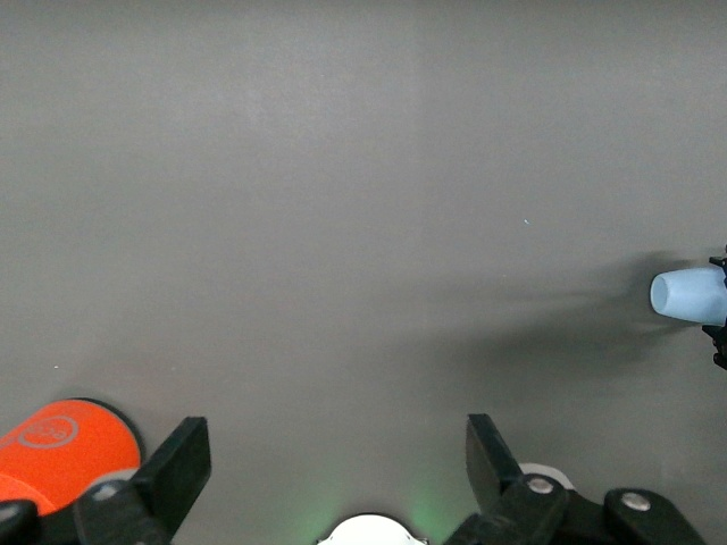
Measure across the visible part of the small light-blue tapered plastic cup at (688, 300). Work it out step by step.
Real span ~ 6.4 cm
Opposite edges: (688, 269), (688, 320)
Apparent span = 320 - 269 = 51 px
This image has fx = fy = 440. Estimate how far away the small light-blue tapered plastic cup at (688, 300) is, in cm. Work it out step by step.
Depth = focal length * real span / apparent span = 440 * 6.4 / 51 = 55.2 cm
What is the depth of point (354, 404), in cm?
65.9
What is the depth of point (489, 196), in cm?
57.7
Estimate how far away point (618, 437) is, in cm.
65.1
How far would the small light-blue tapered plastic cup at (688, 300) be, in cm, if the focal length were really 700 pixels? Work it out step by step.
Depth = focal length * real span / apparent span = 700 * 6.4 / 51 = 87.8 cm
